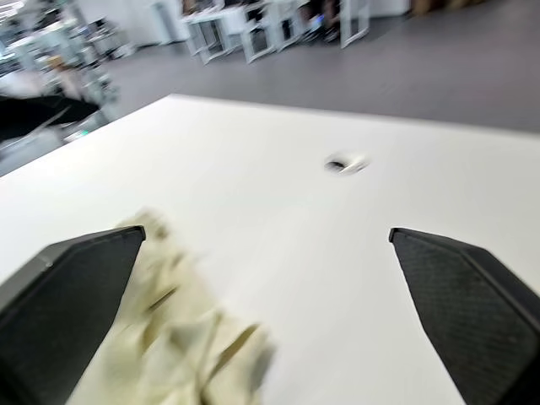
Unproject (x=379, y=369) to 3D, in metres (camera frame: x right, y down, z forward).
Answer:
(0.078, 0.108, 0.182)

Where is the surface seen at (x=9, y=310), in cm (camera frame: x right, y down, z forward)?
(-4.8, 1.8, 4.7)

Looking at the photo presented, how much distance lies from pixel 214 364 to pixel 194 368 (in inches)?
0.60

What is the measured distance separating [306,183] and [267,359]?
22.1 cm

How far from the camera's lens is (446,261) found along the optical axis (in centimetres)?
6.8

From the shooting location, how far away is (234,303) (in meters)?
0.243

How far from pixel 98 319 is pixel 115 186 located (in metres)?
0.448

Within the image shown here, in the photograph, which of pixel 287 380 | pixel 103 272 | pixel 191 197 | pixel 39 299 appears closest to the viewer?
pixel 39 299

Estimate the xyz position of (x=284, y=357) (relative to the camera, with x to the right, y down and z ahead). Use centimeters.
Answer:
(1.2, 10.9, 19.9)

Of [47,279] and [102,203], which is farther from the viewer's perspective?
[102,203]

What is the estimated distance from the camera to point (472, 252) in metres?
0.063

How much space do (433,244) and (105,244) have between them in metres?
0.096

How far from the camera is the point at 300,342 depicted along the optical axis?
0.673ft

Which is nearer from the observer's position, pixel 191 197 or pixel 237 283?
pixel 237 283

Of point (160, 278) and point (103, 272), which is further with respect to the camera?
point (160, 278)

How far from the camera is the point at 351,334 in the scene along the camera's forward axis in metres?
0.202

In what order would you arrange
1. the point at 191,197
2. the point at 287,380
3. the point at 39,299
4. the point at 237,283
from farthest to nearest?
the point at 191,197 → the point at 237,283 → the point at 287,380 → the point at 39,299

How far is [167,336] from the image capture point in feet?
0.646

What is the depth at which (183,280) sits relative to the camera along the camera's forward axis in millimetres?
275

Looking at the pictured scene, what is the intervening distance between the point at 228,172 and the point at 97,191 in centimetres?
24.3

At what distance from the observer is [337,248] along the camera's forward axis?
0.264 metres

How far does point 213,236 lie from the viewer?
1.035ft

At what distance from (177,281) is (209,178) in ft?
0.619
